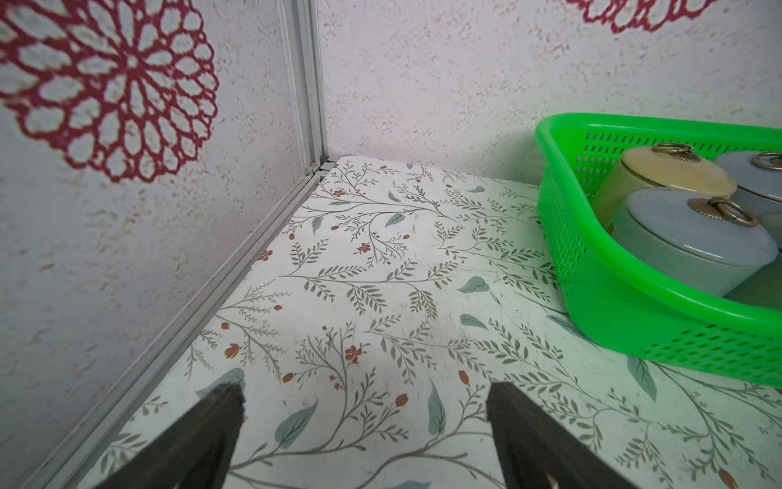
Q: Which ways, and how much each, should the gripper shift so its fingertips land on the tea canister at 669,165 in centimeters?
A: right 24.6 centimeters / up 3.9 centimeters / forward 16.5 centimeters
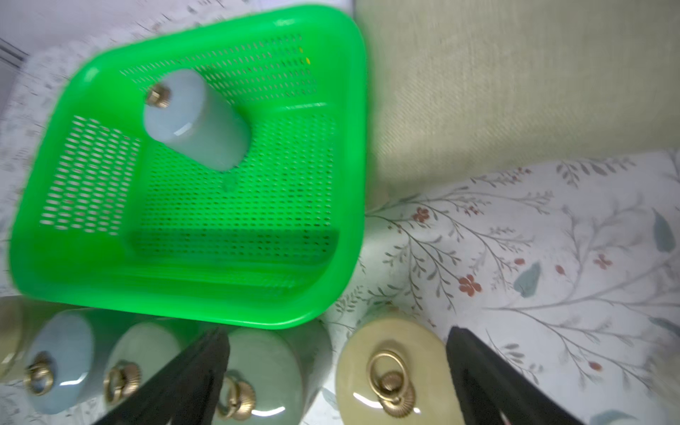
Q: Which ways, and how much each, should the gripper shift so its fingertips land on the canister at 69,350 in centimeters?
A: left 24.0 centimeters / down 11.3 centimeters / forward 7.2 centimeters
